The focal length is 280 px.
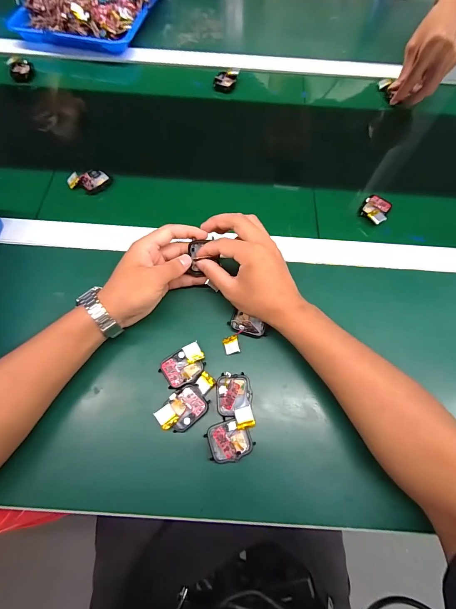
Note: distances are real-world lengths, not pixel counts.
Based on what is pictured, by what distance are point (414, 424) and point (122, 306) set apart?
295 millimetres

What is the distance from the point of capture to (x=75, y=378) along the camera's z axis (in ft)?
1.032

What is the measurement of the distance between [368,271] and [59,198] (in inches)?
18.00

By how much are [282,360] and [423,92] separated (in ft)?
1.753

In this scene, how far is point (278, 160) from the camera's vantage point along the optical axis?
40.36 inches

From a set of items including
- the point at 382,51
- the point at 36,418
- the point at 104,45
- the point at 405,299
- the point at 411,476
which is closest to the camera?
the point at 411,476

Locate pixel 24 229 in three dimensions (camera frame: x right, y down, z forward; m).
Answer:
(-0.298, -0.110, 0.416)

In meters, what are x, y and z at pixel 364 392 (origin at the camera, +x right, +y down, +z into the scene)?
(0.132, 0.085, 0.273)

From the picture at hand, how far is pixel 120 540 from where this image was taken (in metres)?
0.429

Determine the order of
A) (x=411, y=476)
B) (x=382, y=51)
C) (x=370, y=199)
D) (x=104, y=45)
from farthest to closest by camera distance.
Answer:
1. (x=382, y=51)
2. (x=104, y=45)
3. (x=370, y=199)
4. (x=411, y=476)

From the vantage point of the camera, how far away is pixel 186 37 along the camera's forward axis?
58.1cm

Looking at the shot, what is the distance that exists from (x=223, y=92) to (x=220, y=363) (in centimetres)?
51.0

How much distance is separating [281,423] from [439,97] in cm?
74.3

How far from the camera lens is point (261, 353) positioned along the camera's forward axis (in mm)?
342

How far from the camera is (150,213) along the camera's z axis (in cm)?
50.5

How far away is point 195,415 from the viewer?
305 millimetres

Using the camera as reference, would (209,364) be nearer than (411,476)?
No

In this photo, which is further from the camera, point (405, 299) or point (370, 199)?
point (370, 199)

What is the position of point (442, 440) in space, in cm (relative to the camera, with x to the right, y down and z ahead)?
(18.1, 11.4, 23.9)

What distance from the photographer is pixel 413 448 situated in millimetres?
245

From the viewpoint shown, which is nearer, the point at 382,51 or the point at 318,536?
the point at 318,536

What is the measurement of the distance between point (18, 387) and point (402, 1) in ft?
3.787

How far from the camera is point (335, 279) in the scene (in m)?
0.387
